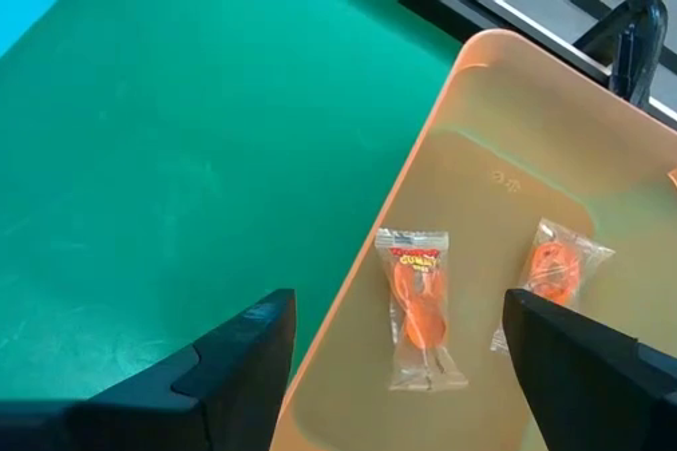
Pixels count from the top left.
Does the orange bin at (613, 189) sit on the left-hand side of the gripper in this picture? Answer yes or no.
no
